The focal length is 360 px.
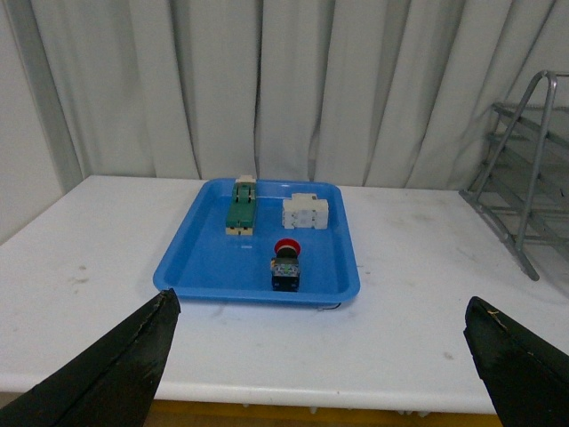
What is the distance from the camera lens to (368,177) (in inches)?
28.92

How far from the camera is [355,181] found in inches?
29.09

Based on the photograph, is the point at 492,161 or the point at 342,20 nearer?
the point at 342,20

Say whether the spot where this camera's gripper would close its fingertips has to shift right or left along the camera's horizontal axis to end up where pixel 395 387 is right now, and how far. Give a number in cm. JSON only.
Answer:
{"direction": "right", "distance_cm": 10.5}

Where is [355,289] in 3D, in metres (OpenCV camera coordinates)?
(0.088, 0.088, 0.442)

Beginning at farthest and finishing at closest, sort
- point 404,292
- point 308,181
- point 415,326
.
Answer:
1. point 308,181
2. point 404,292
3. point 415,326

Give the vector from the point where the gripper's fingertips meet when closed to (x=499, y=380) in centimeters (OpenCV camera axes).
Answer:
(4.3, 1.8, -1.6)

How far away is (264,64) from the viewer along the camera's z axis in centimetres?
60.7

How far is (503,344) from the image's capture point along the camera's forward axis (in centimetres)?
8.4

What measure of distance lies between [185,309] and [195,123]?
38.2cm

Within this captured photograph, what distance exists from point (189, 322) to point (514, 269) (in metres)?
0.47

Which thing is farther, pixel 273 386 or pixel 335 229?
pixel 335 229

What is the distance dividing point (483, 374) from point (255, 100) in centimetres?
62.4

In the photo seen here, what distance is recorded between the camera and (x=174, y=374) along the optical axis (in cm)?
36.6

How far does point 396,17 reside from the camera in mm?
564

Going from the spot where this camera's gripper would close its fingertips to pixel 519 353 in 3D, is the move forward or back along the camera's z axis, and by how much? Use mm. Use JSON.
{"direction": "back", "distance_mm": 23}

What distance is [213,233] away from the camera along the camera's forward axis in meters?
0.59

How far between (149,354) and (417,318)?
42.1 centimetres

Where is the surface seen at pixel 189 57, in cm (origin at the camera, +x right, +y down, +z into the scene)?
(-16.3, -27.9, 61.0)

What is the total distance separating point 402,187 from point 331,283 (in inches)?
13.89

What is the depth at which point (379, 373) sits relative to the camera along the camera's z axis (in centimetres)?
37.5

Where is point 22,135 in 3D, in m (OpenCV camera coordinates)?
(-0.437, -0.139, 0.587)

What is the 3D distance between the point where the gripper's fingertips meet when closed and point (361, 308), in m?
0.38

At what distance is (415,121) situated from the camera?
657mm

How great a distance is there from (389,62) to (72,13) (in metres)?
0.53

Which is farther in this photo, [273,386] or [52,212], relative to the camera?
[52,212]

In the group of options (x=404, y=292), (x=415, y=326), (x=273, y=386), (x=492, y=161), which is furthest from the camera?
(x=492, y=161)
